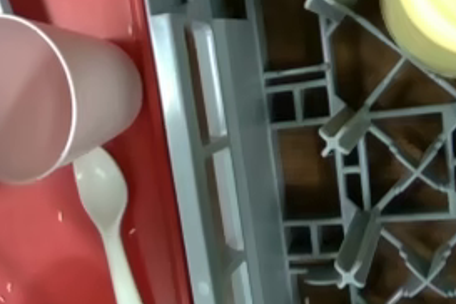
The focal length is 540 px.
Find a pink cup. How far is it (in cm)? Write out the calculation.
Pixel: (37, 92)
Edges: (3, 16), (74, 158)
Size in the image = sqrt((74 - 3)^2 + (158 - 16)^2) = 159 px
True size: about 7.2 cm
Distance from the camera = focal length * true size / size in the image = 540 * 7.2 / 159 = 24.5 cm
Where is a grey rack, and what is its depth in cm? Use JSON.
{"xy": [259, 251], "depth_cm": 25.8}
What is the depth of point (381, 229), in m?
0.270
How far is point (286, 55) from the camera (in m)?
0.276
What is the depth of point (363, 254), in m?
0.230
